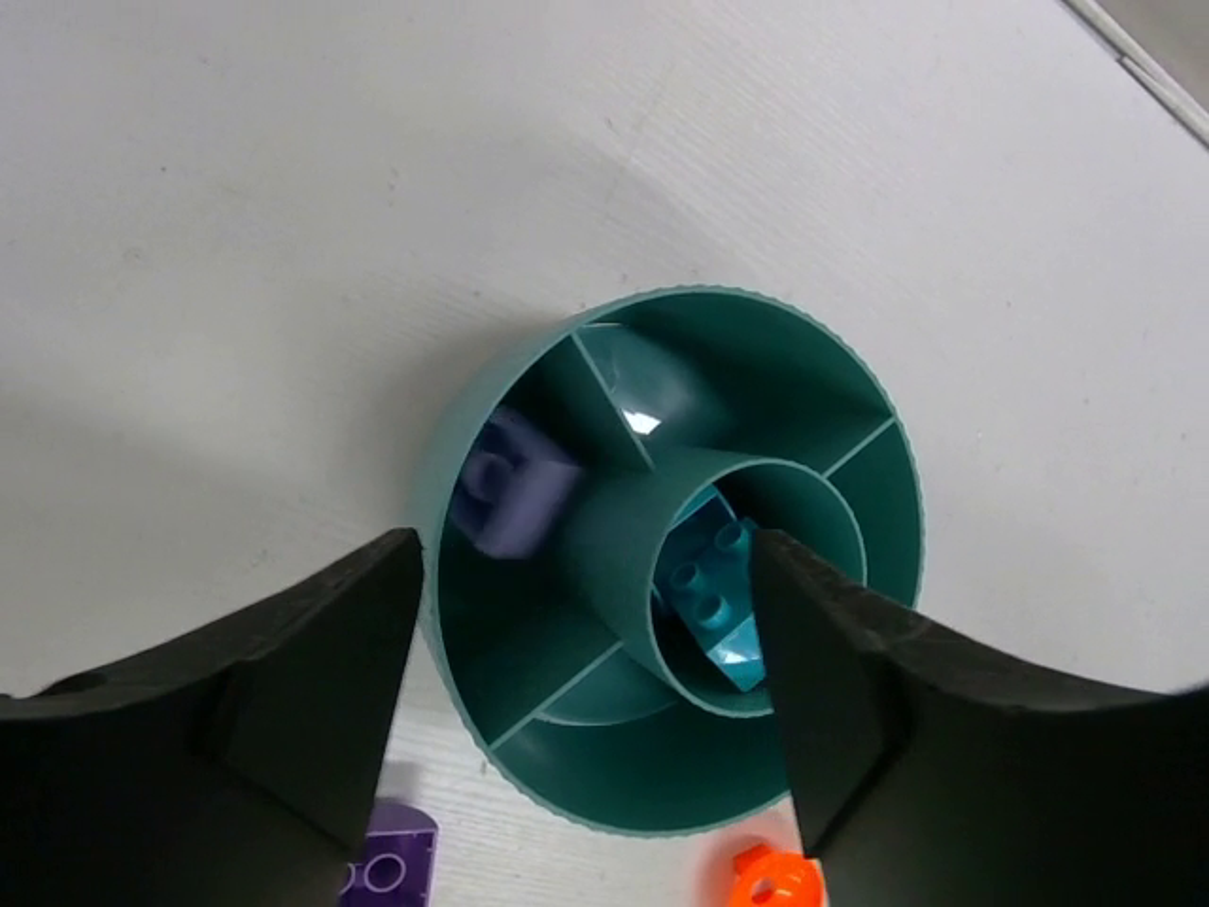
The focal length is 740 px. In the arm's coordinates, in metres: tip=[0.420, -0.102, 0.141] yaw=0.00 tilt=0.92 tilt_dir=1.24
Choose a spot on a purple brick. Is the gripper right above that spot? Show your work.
Purple brick: pixel (391, 873)
Spot straight below the gripper: (483, 507)
Offset right in the picture ≈ -0.028 m
Offset up in the picture ≈ -0.124 m
Picture right, in the arm's axes = (cos(yaw), sin(yaw)) = (cos(0.00), sin(0.00)) = (1.000, 0.000)
Picture up, in the arm's axes = (-sin(yaw), cos(yaw)) = (0.000, 1.000)
Move = offset right × picture right + offset up × picture up = -0.028 × (1.000, 0.000) + (-0.124) × (0.000, 1.000) = (-0.028, -0.124) m
New position = tip + move = (0.420, -0.102) + (-0.028, -0.124) = (0.392, -0.226) m
Distance to move = √((-0.028)² + (-0.124)²) = 0.127 m
Lined up (within 0.02 m)? 0.127 ≥ 0.02, so no
